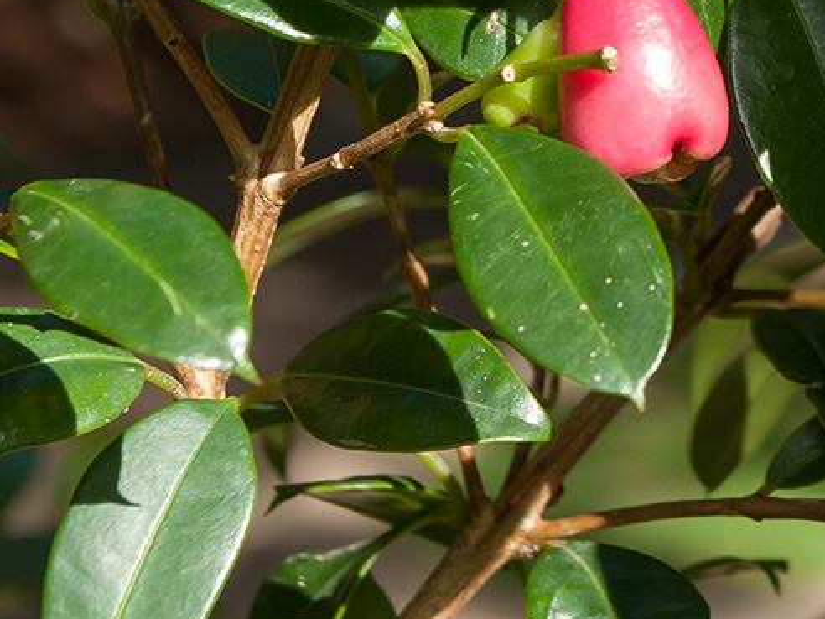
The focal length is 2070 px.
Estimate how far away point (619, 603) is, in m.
0.35
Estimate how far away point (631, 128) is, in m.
0.31
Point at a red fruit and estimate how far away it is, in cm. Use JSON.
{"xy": [644, 79], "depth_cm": 30.3}
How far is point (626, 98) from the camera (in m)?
0.30
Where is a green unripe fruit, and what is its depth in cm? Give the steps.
Position in the image: (532, 89)
Opposite edges: (513, 126), (557, 12)
Size in the image = sqrt((557 - 513)^2 + (126 - 12)^2) = 122 px
Physical size ≈ 1.9 cm
Distance from the camera = focal length * physical size / size in the image = 2070 * 1.9 / 122 = 32.2 cm
